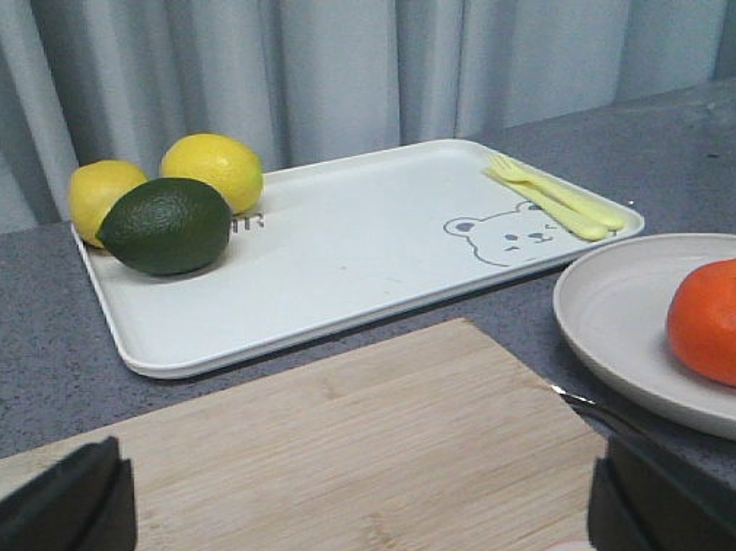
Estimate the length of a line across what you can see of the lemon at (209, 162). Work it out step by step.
Actual span ≈ 7.5 cm
Endpoints: (174, 144), (261, 189)
Apparent span = sqrt((261 - 174)^2 + (189 - 144)^2) = 98 px
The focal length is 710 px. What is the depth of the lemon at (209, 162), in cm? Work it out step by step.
Distance = focal length * actual span / apparent span = 710 * 7.5 / 98 = 54.3 cm
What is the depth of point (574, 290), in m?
0.429
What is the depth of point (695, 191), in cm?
60.2
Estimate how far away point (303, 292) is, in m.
0.471
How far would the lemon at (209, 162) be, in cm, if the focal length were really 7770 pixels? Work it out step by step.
Distance = focal length * actual span / apparent span = 7770 * 7.5 / 98 = 594.6 cm
